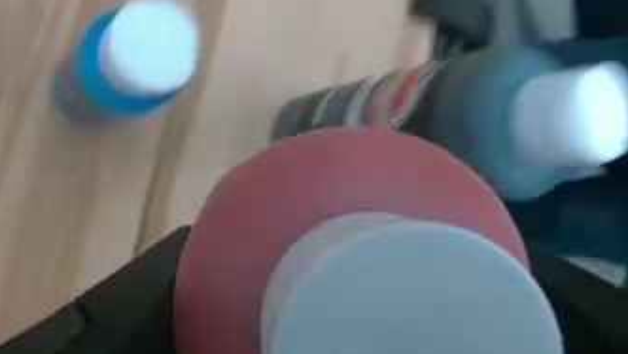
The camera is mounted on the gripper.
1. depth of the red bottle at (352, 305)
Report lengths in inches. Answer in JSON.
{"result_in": 2.2}
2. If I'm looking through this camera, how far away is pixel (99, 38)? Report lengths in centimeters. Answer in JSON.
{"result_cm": 17.9}
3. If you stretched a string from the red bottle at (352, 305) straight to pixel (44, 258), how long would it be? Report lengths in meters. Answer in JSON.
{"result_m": 0.221}
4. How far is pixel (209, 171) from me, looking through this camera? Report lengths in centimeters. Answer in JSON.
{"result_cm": 28.3}
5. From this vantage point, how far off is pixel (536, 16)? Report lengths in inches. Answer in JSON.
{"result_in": 60.4}
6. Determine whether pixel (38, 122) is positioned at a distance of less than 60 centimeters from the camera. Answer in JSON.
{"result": true}
